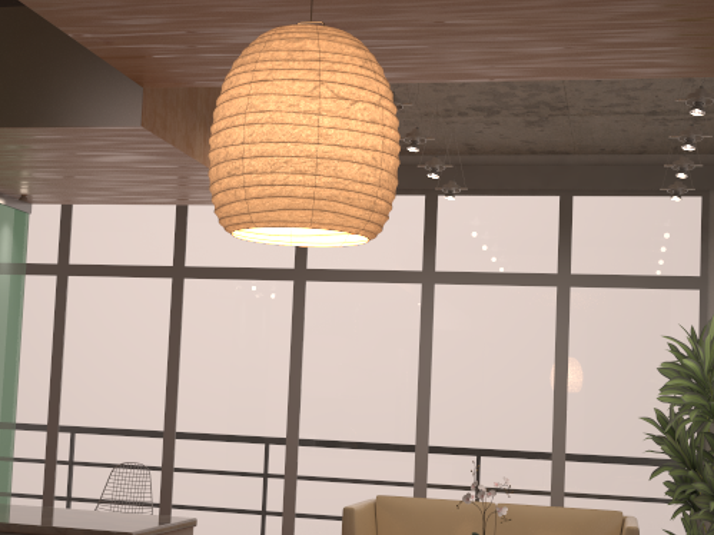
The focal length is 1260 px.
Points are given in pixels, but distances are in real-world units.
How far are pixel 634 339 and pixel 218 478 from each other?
3.38 meters

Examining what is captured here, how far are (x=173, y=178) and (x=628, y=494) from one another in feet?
14.4

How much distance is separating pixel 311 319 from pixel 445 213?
1334mm

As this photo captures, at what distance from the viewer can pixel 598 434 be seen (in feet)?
30.8

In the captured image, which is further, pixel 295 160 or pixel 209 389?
pixel 209 389

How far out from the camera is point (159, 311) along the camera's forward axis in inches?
401

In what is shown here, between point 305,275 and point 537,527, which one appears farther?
point 305,275

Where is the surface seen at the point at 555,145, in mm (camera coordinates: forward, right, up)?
(9363, 1449, 892)

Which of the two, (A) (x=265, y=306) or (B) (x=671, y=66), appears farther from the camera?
(A) (x=265, y=306)

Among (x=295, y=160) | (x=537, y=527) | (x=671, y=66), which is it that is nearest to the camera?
(x=295, y=160)

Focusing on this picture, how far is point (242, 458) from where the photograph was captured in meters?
9.90

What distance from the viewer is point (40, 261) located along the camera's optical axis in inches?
411

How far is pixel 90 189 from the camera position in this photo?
24.3ft

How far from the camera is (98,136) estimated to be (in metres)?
5.90

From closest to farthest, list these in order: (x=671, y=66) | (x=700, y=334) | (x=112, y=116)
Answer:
1. (x=671, y=66)
2. (x=112, y=116)
3. (x=700, y=334)

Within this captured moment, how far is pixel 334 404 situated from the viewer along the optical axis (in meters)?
9.81

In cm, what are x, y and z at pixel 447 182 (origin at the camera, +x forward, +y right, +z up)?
(979, 69, 65)

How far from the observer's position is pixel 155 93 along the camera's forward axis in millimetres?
5805

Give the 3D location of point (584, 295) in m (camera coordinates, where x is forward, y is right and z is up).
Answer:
(9.52, 1.69, -0.21)

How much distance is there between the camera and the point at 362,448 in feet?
31.9

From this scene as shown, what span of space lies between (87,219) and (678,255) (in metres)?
4.71

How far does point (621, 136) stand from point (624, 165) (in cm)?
62

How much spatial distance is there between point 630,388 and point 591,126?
78.7 inches
